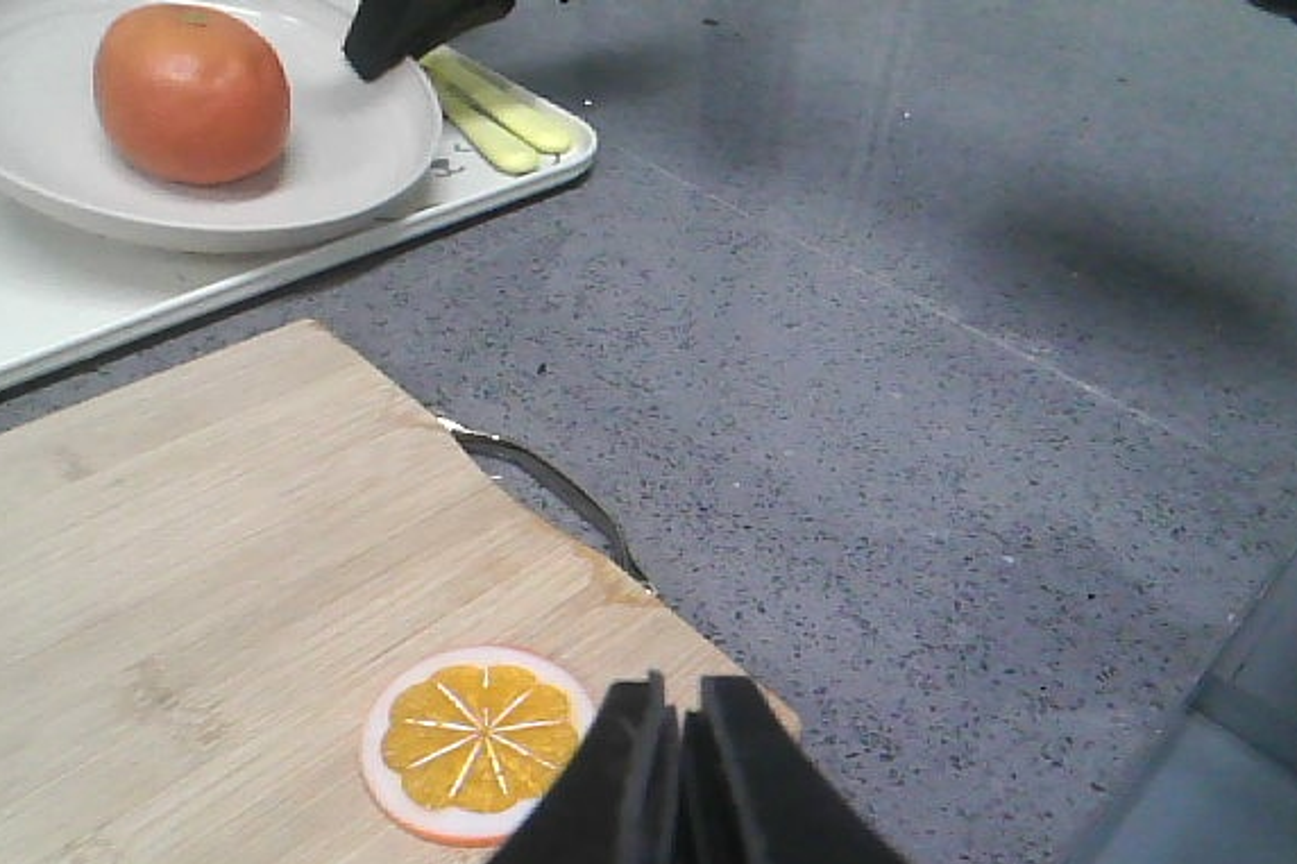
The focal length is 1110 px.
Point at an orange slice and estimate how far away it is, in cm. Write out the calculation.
Pixel: (479, 726)
Opposite edges: (403, 824), (531, 654)
Span in the image = sqrt((531 - 403)**2 + (824 - 654)**2) = 213 px
True span ~ 5.5 cm
Depth = focal length * true span / span in the image = 1110 * 5.5 / 213 = 28.7 cm
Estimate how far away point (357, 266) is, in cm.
46.4
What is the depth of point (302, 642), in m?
0.299
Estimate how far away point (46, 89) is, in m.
0.491
